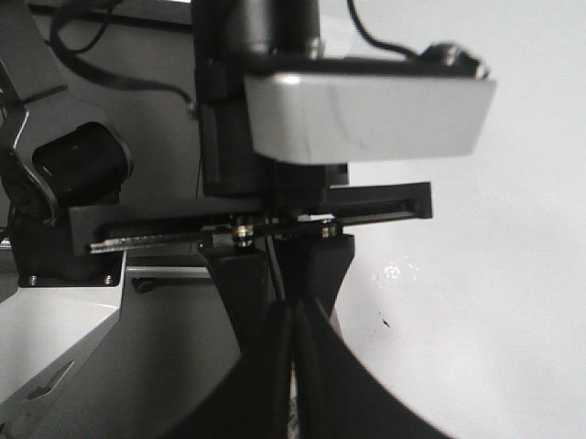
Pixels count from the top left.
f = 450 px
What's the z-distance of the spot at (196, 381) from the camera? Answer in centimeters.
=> 119.1 centimeters
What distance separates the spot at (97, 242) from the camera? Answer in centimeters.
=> 17.7 centimeters
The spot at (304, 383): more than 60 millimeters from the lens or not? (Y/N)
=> Y
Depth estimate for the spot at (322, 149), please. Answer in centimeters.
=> 12.5 centimeters
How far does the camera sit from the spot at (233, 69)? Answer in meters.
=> 0.176 meters
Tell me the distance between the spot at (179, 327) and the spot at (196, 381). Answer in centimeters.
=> 16.9 centimeters
